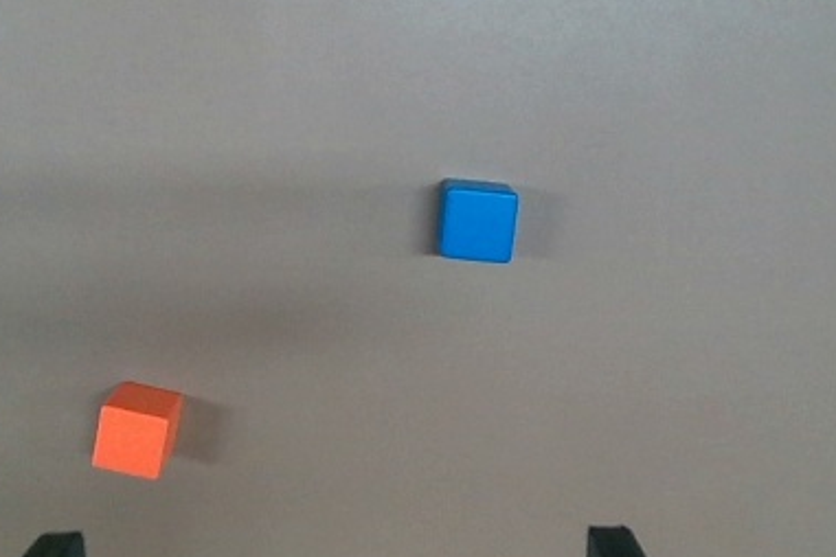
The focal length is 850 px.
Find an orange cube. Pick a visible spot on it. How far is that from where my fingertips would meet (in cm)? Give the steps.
Where the fingertips would meet: pixel (338, 542), depth ~ 16.4 cm
Orange cube: pixel (137, 428), depth ~ 61.9 cm
Ahead = object depth - fingertip depth = 61.9 - 16.4 = 45.5 cm
Right of the fingertips ~ -17.7 cm
Down from the fingertips ~ 8.3 cm
Straight-line distance = sqrt(ahead**2 + right**2 + down**2) = sqrt(45.5**2 + (-17.7)**2 + 8.3**2) = 49.5 cm
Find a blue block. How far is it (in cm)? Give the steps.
Location: (479, 209)
Edge pixels: (475, 259), (481, 182)
Apparent size = sqrt((481 - 475)**2 + (259 - 182)**2) = 77 px
Physical size ~ 5.3 cm
Depth = focal length * physical size / apparent size = 850 * 5.3 / 77 = 58.5 cm
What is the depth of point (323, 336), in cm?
65.4
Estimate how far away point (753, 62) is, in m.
0.612
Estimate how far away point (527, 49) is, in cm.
61.1
